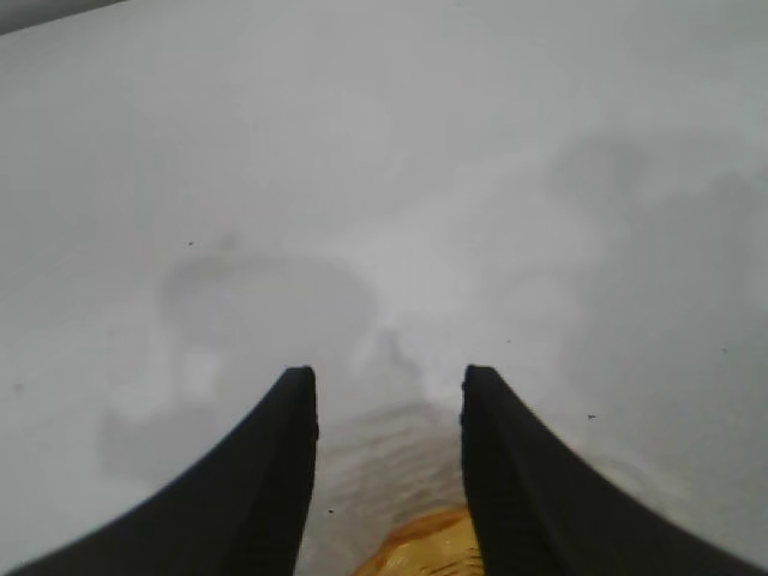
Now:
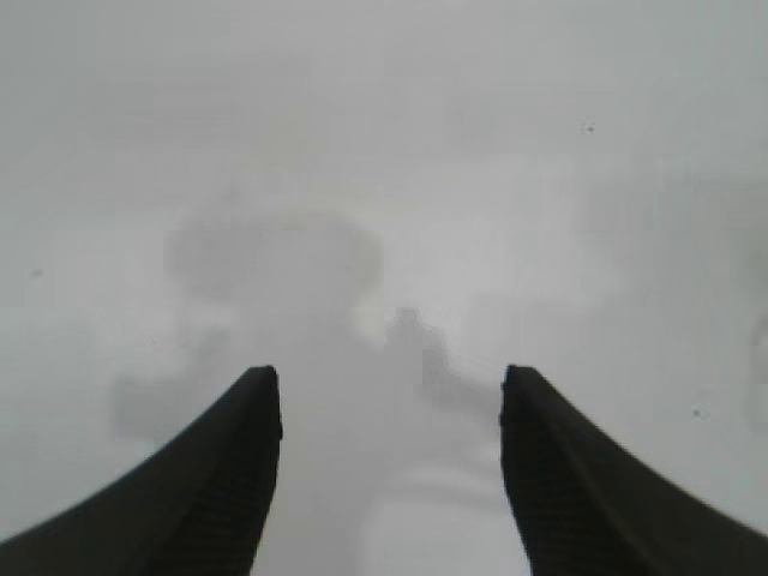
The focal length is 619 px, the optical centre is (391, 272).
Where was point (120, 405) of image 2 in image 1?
out of view
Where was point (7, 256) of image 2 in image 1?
out of view
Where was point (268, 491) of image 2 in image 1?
on the gripper
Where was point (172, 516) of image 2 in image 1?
on the gripper
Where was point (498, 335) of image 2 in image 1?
out of view
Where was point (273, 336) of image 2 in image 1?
out of view
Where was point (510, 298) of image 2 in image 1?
out of view
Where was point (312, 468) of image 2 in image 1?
out of view
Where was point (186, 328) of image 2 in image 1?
out of view
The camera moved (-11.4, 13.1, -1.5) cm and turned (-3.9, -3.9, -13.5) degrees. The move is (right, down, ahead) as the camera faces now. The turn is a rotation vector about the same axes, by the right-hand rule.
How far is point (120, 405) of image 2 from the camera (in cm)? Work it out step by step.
Same point in image 1: out of view, so can't triangulate
Depth ≈ 26.3 cm
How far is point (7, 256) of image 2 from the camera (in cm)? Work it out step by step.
Same point in image 1: out of view, so can't triangulate
Depth ≈ 26.6 cm
